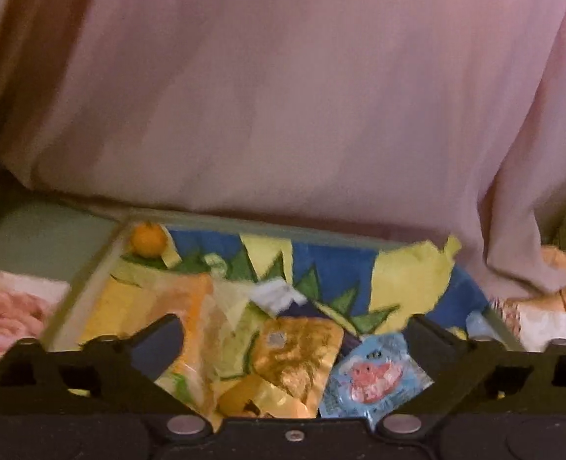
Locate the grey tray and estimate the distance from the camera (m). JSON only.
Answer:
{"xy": [94, 279], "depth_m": 0.266}

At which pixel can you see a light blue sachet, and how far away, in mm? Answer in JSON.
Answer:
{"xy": [370, 378], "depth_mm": 223}

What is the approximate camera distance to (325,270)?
375mm

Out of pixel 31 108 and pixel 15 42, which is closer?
pixel 15 42

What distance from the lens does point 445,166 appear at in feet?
1.179

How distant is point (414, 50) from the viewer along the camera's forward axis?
1.064 ft

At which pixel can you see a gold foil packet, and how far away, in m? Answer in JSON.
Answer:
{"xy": [298, 356], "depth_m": 0.235}

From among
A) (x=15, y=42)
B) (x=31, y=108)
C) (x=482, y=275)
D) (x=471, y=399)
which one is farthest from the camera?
(x=482, y=275)

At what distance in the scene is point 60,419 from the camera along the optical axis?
5.3cm

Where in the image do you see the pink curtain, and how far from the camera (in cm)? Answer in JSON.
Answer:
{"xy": [316, 63], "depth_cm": 35.3}

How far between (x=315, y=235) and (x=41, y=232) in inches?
12.46

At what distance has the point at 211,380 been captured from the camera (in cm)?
18.2

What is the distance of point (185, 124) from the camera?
1.275 ft

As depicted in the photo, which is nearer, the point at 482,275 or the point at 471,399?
the point at 471,399

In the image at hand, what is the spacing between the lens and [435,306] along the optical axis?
0.346m

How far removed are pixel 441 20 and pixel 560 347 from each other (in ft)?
1.132

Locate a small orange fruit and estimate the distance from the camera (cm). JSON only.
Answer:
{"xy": [148, 239], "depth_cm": 33.6}

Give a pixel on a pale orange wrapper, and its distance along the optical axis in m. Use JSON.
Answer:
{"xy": [192, 309], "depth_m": 0.210}

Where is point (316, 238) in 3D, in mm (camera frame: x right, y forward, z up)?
(35, 388, -9)

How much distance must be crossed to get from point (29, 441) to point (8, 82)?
1.586ft

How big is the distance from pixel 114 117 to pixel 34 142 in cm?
11.3

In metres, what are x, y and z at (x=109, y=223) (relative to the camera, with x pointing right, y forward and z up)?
(-0.207, 0.406, 0.007)

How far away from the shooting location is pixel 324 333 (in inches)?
9.86
